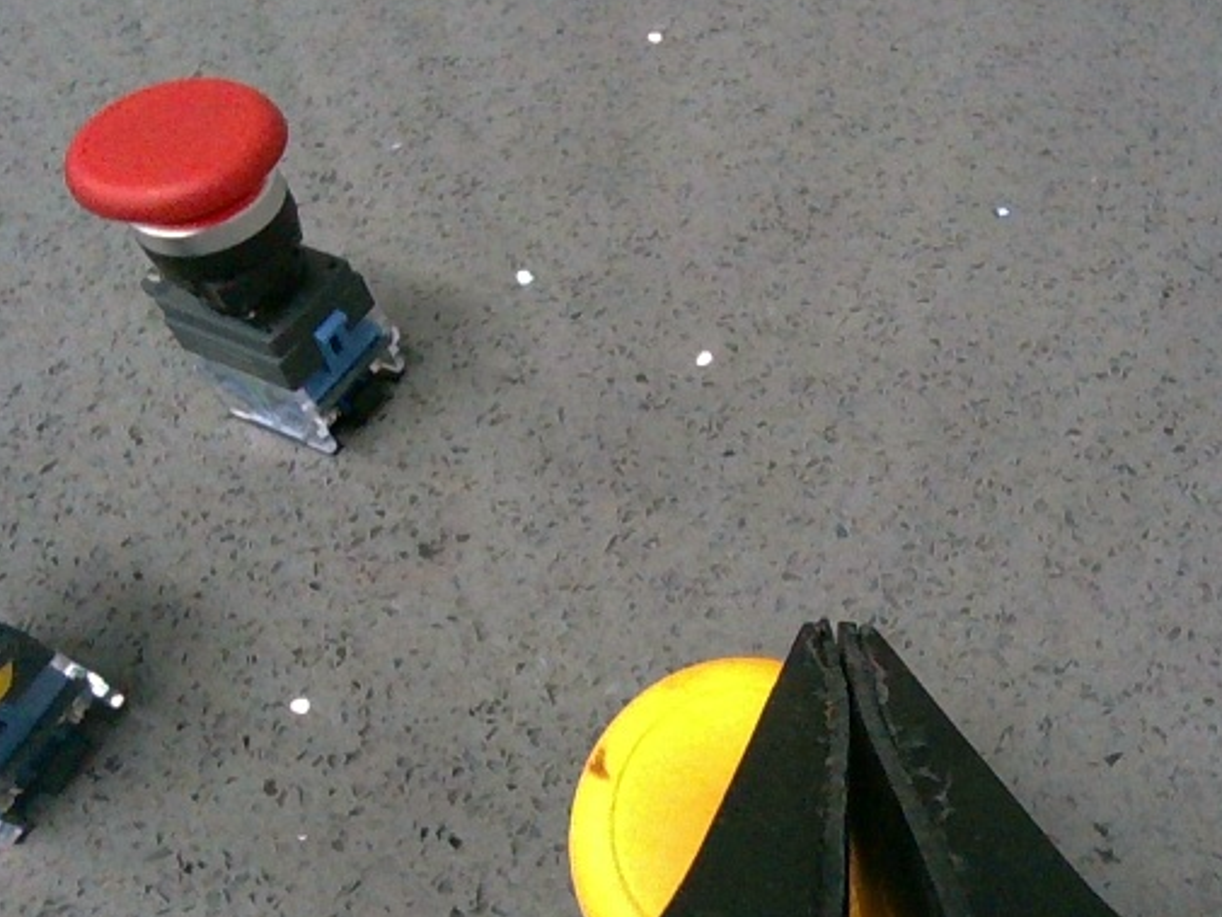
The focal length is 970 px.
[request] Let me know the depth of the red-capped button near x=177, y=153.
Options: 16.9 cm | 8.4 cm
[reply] 16.9 cm
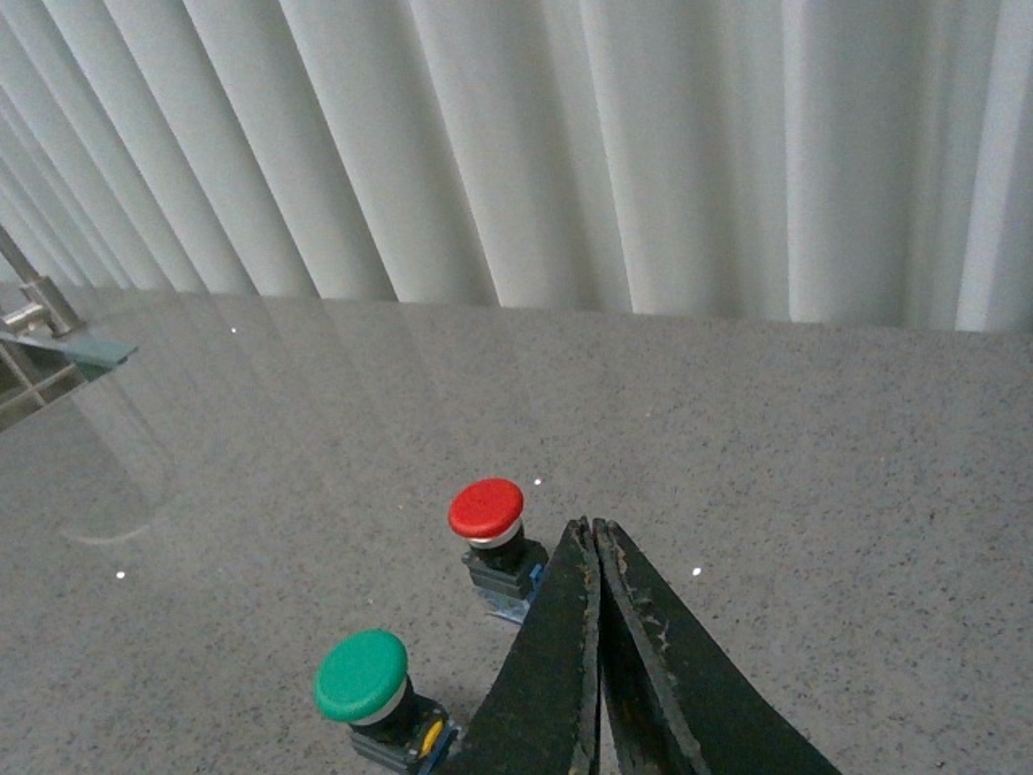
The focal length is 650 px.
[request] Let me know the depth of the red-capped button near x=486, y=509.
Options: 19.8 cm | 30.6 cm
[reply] 30.6 cm
